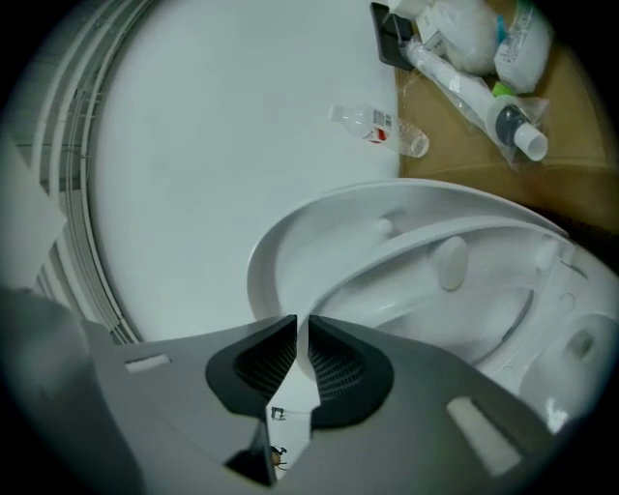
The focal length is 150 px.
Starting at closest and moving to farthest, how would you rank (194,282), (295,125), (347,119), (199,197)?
(347,119) → (295,125) → (199,197) → (194,282)

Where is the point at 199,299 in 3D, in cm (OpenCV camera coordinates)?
(-42.1, 20.8, 48.3)

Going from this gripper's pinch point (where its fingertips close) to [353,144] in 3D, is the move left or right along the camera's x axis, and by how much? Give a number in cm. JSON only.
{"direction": "right", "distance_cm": 12.7}

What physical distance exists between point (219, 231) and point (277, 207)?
0.203 m

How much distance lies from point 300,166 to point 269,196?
114mm

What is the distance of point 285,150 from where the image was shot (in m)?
0.342

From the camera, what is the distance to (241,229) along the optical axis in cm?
40.4

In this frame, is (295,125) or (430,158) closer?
(430,158)

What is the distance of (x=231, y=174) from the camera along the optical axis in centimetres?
37.0

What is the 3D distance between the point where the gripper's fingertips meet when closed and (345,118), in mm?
321

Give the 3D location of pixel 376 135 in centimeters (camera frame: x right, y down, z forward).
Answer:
(12.8, -20.3, 21.6)

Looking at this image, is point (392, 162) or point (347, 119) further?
point (392, 162)

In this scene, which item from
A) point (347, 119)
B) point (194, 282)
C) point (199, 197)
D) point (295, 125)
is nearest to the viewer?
point (347, 119)

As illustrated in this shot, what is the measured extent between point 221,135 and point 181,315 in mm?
756

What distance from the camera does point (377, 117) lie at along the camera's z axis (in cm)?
19.5

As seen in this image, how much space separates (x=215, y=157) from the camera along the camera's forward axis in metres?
0.356

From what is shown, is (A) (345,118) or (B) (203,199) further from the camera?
(B) (203,199)

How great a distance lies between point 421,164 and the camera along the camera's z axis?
24.9 cm

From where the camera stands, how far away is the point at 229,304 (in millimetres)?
472

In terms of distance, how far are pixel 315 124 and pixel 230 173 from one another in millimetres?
271

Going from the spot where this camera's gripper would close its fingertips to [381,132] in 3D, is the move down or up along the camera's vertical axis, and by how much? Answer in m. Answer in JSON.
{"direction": "up", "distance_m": 0.258}

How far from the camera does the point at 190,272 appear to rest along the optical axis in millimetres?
458

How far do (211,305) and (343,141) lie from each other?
2.282 feet

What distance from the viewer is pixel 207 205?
0.399 meters

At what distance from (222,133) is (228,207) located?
0.740 feet

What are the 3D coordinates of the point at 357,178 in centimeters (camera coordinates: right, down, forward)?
(13.1, -17.7, 35.0)

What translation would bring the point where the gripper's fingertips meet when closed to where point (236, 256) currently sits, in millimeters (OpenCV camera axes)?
(-210, -21, 319)
